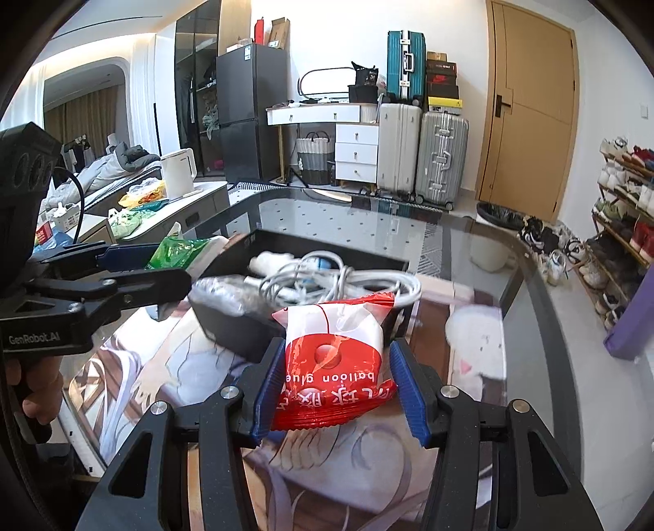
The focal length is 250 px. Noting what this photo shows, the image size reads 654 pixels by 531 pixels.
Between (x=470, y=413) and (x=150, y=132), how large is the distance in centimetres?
384.6

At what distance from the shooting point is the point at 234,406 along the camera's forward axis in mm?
70

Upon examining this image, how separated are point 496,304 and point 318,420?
293mm

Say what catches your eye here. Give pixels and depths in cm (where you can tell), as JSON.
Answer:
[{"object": "white cable", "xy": [339, 282]}, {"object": "green packet", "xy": [176, 251], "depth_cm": 13.6}, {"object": "white bin", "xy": [491, 241], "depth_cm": 45.6}]

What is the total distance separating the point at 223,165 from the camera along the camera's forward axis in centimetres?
229.0

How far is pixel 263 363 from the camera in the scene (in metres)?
0.096

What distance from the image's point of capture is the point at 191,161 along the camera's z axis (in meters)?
0.965

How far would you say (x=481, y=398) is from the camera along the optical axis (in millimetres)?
187

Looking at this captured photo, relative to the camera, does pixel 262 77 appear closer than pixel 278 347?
No

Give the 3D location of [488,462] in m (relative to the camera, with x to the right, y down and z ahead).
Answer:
(0.122, 0.147, 0.138)

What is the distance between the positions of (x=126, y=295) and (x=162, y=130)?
3.575 meters

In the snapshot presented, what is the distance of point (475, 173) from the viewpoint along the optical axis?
192.4cm

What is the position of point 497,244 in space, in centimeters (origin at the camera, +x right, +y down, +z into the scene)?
(33.2, -8.1, 44.8)

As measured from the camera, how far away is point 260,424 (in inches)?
2.74

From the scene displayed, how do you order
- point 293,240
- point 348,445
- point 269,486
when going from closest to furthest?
1. point 269,486
2. point 348,445
3. point 293,240

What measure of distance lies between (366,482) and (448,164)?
1.890 m

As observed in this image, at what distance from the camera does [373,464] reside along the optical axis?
5.91 inches

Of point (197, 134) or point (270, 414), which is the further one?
point (197, 134)
